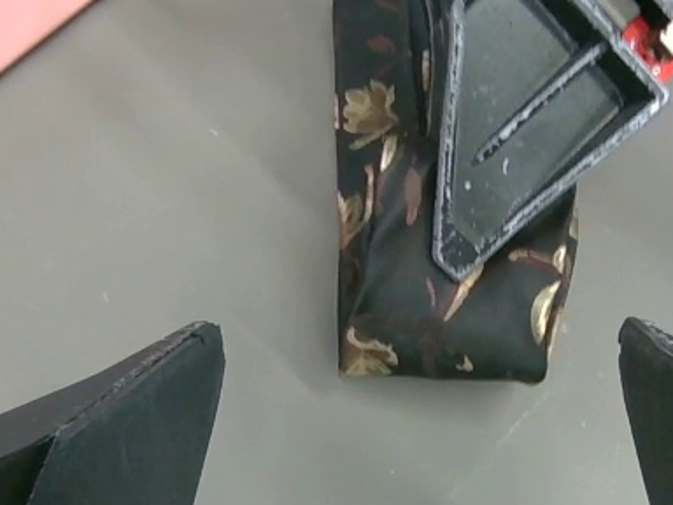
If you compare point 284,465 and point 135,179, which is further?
point 135,179

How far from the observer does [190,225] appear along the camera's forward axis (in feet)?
0.896

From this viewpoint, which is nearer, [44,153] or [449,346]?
[449,346]

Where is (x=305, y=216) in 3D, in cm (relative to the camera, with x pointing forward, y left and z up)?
(27.4, 1.2, 1.4)

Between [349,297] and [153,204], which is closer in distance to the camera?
[349,297]

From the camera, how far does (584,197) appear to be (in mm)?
276

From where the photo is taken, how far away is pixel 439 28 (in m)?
0.197

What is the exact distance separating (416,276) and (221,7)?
0.180 m

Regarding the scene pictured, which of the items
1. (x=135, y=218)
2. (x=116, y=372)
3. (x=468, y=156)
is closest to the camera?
(x=116, y=372)

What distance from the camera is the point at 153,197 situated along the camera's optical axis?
0.278 metres

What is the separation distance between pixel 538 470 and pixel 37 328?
7.25 inches

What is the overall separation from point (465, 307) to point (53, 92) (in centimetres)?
20.0

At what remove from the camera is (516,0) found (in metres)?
0.187

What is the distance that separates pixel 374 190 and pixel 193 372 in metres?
0.093

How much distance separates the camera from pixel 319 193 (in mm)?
278

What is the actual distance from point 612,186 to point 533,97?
0.347 feet

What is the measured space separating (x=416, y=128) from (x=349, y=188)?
0.116 ft

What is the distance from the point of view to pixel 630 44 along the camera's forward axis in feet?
0.608

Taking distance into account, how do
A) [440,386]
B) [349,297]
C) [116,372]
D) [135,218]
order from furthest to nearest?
[135,218], [440,386], [349,297], [116,372]

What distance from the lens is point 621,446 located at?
0.234 m

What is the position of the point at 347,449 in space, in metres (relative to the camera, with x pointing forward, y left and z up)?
(0.236, -0.004, -0.068)

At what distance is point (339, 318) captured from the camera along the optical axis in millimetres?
240

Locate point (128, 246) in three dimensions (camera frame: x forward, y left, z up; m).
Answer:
(0.269, 0.078, 0.002)
